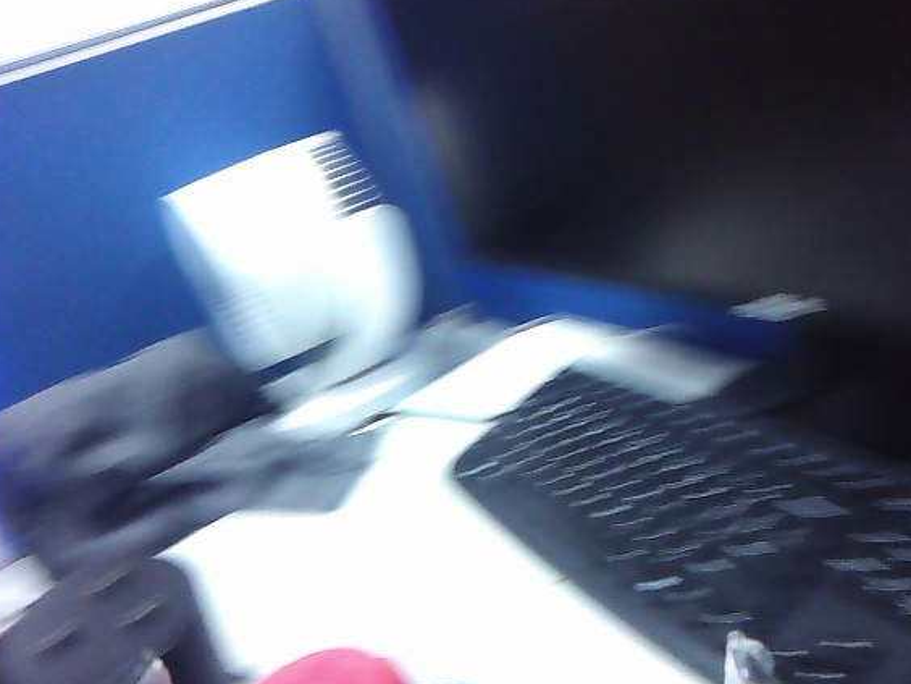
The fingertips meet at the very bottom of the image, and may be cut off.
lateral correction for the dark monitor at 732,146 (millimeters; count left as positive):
-102
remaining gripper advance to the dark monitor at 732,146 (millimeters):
276
